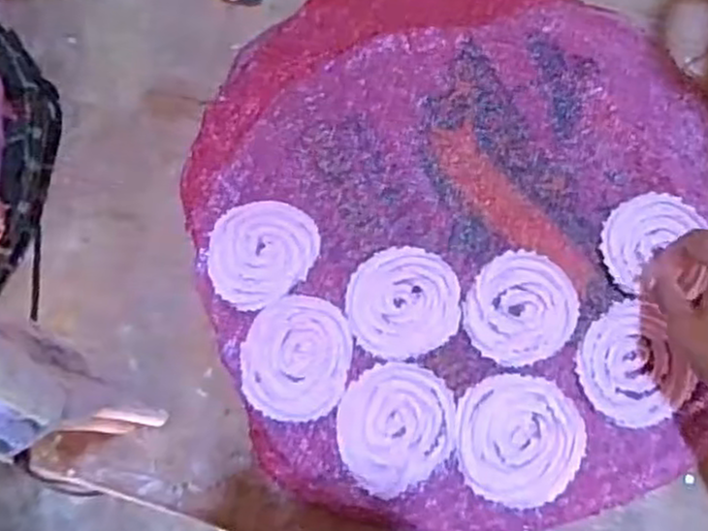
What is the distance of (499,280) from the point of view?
0.51 m

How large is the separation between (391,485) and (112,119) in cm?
35.1

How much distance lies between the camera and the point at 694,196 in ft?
1.68

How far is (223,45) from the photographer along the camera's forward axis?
600 millimetres

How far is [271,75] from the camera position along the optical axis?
580 mm

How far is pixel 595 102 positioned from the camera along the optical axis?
537 mm

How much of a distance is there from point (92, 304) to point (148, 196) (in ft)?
0.29

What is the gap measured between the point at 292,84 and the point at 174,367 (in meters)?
0.23

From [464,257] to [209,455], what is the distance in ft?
0.71

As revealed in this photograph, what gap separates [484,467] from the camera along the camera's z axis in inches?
18.79

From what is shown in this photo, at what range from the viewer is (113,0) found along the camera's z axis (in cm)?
62.3

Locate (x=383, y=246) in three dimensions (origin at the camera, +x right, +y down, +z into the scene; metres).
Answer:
(0.023, -0.014, 0.529)

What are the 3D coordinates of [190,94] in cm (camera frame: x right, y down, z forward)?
(-12.7, -13.7, 59.5)

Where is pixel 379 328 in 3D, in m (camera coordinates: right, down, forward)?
(0.020, 0.042, 0.509)

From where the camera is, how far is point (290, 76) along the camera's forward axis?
22.66 inches

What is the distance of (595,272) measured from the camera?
499 millimetres

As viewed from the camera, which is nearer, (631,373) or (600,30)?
(631,373)

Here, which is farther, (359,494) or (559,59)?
(559,59)

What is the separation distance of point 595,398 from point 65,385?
0.31m

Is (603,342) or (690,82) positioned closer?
(603,342)

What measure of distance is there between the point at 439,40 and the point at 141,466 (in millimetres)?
375
